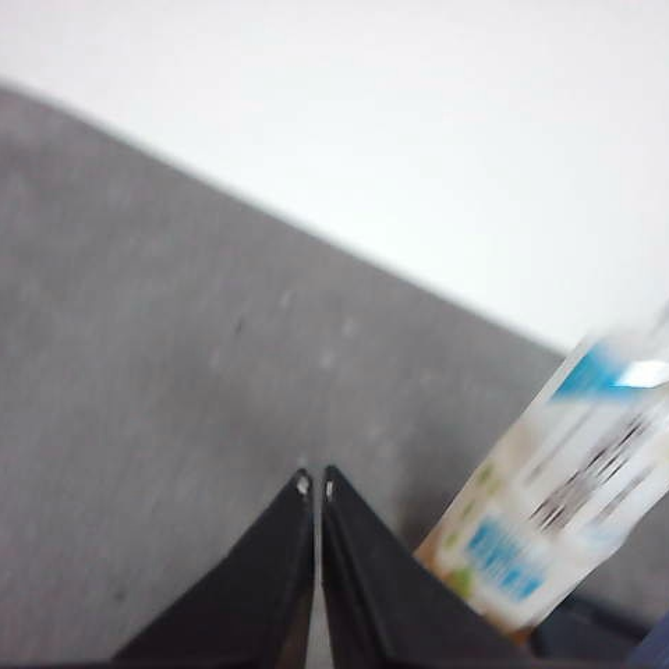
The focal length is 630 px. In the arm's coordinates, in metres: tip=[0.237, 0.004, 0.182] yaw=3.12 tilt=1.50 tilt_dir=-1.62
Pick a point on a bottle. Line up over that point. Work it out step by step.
Bottle: pixel (629, 414)
Spot straight below the gripper: below the picture
Error right in the picture ≈ 0.125 m
Error up in the picture ≈ 0.104 m
Picture right, in the arm's axes = (cos(yaw), sin(yaw)) = (cos(3.12), sin(3.12)) = (-1.000, 0.022)
Picture up, in the arm's axes = (-sin(yaw), cos(yaw)) = (-0.022, -1.000)
Move = error right · picture right + error up · picture up = 0.125 · (-1.000, 0.022) + 0.104 · (-0.022, -1.000) = (-0.127, -0.101) m
Target = tip + move = (0.237, 0.004) + (-0.127, -0.101) = (0.110, -0.097) m
Length of the move = √((-0.127)² + (-0.101)²) = 0.162 m
Already lined up (within 0.02 m)? 0.162 ≥ 0.02, so no
